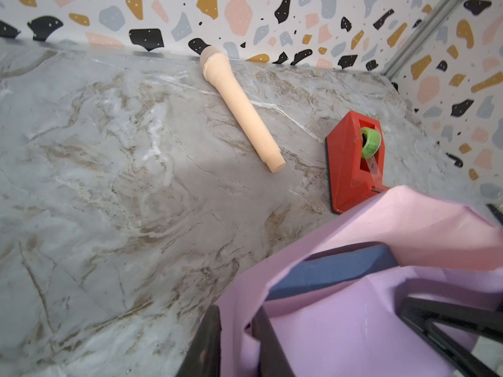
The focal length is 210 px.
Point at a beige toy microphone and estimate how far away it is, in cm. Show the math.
Position in the image: (214, 63)
Edge pixels: (205, 48), (275, 172)
Apparent size = √((275 - 205)² + (172 - 48)²) = 142 px
Actual size ≈ 23.0 cm
Distance from the camera = focal length · actual size / apparent size = 210 · 23.0 / 142 = 34.0 cm
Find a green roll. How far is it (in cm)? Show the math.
Position in the image: (372, 136)
Edge pixels: (370, 128), (371, 156)
Apparent size = √((371 - 370)² + (156 - 128)²) = 28 px
Actual size ≈ 4.0 cm
Distance from the camera = focal length · actual size / apparent size = 210 · 4.0 / 28 = 30.0 cm
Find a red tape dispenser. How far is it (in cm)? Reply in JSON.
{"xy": [355, 147], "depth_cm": 31.3}
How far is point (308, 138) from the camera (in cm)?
39.0
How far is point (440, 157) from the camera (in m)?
0.485
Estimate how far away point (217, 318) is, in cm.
8.7
